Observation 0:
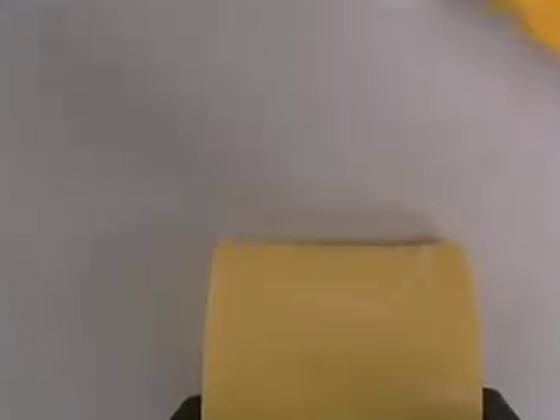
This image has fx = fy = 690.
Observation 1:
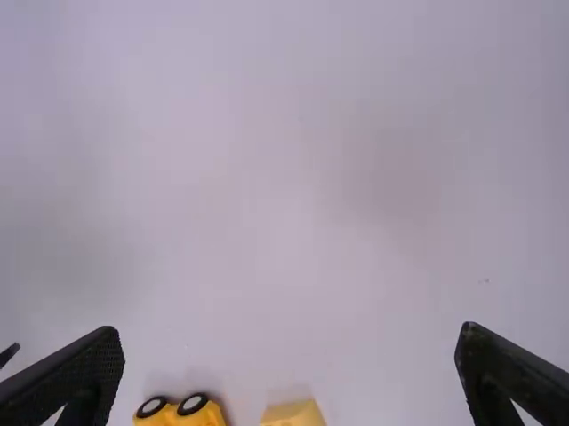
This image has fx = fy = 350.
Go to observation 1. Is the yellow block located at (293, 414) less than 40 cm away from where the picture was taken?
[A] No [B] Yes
[B] Yes
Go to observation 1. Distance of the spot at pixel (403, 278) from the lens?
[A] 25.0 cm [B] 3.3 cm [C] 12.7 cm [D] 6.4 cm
[A] 25.0 cm
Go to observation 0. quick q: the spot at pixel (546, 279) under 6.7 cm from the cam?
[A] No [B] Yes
[A] No
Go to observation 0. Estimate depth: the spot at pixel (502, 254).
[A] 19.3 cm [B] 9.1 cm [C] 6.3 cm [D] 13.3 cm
[B] 9.1 cm
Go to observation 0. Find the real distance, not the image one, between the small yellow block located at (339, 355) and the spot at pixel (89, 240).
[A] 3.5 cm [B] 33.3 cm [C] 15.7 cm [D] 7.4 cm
[A] 3.5 cm
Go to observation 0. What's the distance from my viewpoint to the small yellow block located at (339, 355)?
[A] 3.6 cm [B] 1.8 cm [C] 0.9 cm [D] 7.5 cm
[D] 7.5 cm
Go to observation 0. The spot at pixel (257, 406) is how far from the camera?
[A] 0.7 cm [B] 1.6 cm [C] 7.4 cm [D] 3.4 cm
[C] 7.4 cm
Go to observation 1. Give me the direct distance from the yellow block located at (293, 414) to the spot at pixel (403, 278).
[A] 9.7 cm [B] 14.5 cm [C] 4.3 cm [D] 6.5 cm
[B] 14.5 cm
